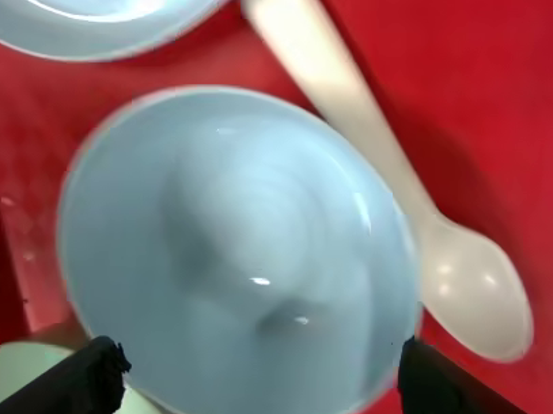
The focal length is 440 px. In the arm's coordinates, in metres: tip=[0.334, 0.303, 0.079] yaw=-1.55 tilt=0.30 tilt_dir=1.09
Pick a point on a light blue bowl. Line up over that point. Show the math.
Light blue bowl: at (237, 243)
Spot straight below the gripper: (309, 240)
Offset right in the image ≈ -0.028 m
Offset up in the image ≈ -0.005 m
Image right, in the arm's axes = (cos(yaw), sin(yaw)) = (cos(-1.55), sin(-1.55)) = (0.021, -1.000)
Image up, in the arm's axes = (-sin(yaw), cos(yaw)) = (1.000, 0.021)
Move = offset right × image right + offset up × image up = -0.028 × (0.021, -1.000) + (-0.005) × (1.000, 0.021) = (-0.006, 0.028) m
Target = tip + move = (0.334, 0.303) + (-0.006, 0.028) = (0.328, 0.331) m
Distance to move = √((-0.006)² + 0.028²) = 0.029 m
Lined up before the move (within 0.02 m)? 0.029 ≥ 0.02, so no
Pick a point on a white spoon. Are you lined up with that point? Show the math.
White spoon: at (474, 299)
Spot straight below the gripper: (309, 240)
Offset right in the image ≈ 0.058 m
Offset up in the image ≈ -0.017 m
Image right, in the arm's axes = (cos(yaw), sin(yaw)) = (cos(-1.55), sin(-1.55)) = (0.021, -1.000)
Image up, in the arm's axes = (-sin(yaw), cos(yaw)) = (1.000, 0.021)
Move = offset right × image right + offset up × image up = 0.058 × (0.021, -1.000) + (-0.017) × (1.000, 0.021) = (-0.016, -0.058) m
Target = tip + move = (0.334, 0.303) + (-0.016, -0.058) = (0.318, 0.245) m
Distance to move = √((-0.016)² + (-0.058)²) = 0.060 m
Lined up (within 0.02 m)? 0.060 ≥ 0.02, so no
